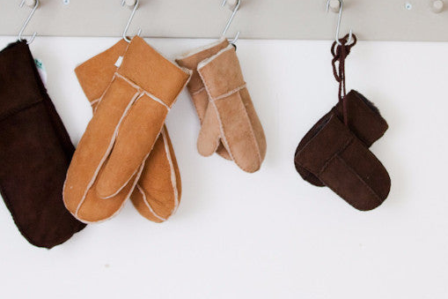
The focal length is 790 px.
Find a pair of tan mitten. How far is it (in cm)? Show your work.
Pixel: (127, 135)
Edges: (114, 214), (137, 36)
Apparent size = √((137 − 114)² + (214 − 36)²) = 179 px
True size ≈ 23.8 cm
Distance from the camera = focal length × true size / apparent size = 790 × 23.8 / 179 = 105.0 cm
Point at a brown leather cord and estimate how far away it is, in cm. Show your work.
Pixel: (340, 71)
Edges: (341, 38), (343, 123)
Apparent size = √((343 − 341)² + (123 − 38)²) = 85 px
True size ≈ 11.5 cm
Distance from the camera = focal length × true size / apparent size = 790 × 11.5 / 85 = 106.9 cm
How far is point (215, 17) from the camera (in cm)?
112.9
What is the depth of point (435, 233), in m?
1.114
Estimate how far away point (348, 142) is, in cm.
106.1
